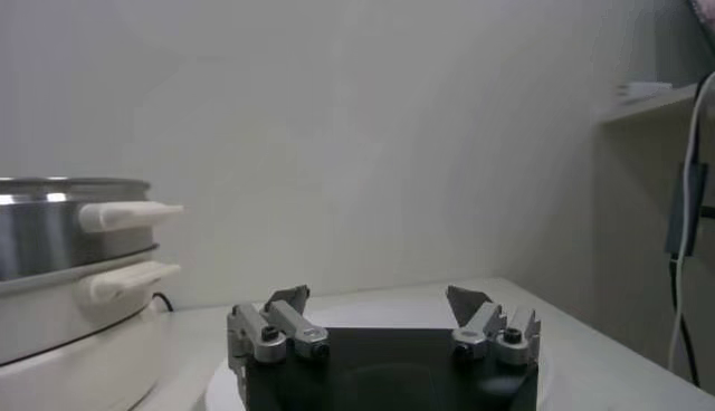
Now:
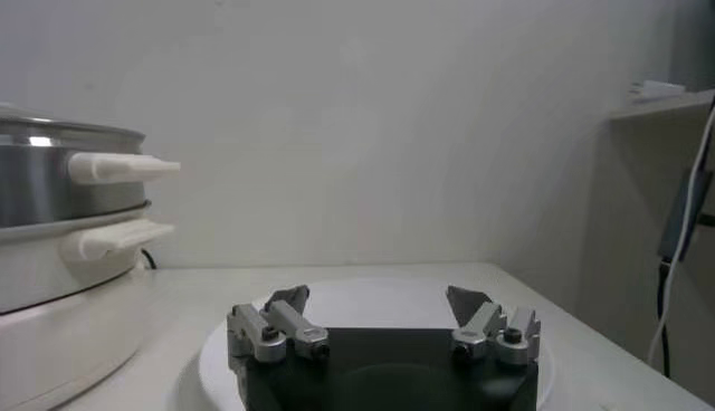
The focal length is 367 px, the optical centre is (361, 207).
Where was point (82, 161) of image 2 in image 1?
[91, 211]
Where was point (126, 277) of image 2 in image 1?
[138, 317]
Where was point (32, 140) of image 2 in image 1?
[49, 196]
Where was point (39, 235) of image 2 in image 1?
[55, 282]
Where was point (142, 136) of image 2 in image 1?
[147, 184]
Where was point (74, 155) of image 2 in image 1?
[84, 207]
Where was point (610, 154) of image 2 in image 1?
[607, 157]
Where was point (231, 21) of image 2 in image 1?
[228, 71]
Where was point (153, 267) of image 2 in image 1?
[170, 309]
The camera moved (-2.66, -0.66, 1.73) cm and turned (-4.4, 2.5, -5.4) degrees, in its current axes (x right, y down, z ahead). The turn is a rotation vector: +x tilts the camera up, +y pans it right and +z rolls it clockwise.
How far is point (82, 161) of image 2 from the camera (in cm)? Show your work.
In image 1: (91, 211)
Lens distortion: small
Corrected for the turn = (91, 211) rotated by (4.4, -2.5, 5.4) degrees = (66, 155)
Shift in x = 66 - 82 = -16 px
Pixels from centre = 66 - 361 = -295 px
Depth = (focal length × move right - pixels from centre × move ahead) / shift = (367 × (-2.66) - (-295) × 1.73) / (-16) = (-976.22 - (-510.35)) / (-16) = -465.87 / (-16) = 29.1 cm
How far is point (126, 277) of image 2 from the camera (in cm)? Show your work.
In image 1: (138, 317)
Lens distortion: small
Corrected for the turn = (138, 317) rotated by (4.4, -2.5, 5.4) degrees = (111, 267)
Shift in x = 111 - 126 = -15 px
Pixels from centre = 111 - 361 = -250 px
Depth = (focal length × move right - pixels from centre × move ahead) / shift = (367 × (-2.66) - (-250) × 1.73) / (-15) = (-976.22 - (-432.5)) / (-15) = -543.72 / (-15) = 36.2 cm
